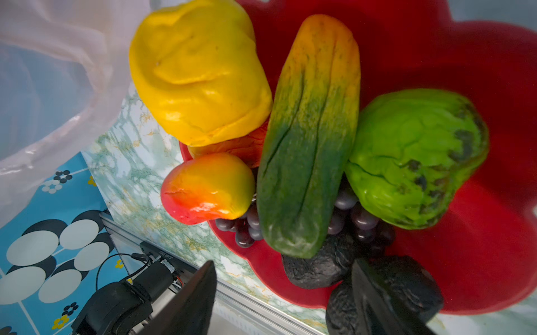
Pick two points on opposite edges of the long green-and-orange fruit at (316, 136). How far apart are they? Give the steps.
Physical size ≈ 4.3 cm
Opposite edges: (268, 126), (352, 145)
Size in pixels = √((352 − 268)² + (145 − 126)²) = 86 px
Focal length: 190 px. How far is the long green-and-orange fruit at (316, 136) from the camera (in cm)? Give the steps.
Distance from the camera = focal length × physical size / size in pixels = 190 × 4.3 / 86 = 9.5 cm
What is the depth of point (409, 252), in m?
0.14
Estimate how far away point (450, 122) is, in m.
0.08
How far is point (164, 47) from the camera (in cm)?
8.7
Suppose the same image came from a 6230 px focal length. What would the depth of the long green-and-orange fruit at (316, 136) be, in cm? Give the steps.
Distance from the camera = focal length × physical size / size in pixels = 6230 × 4.3 / 86 = 311.5 cm
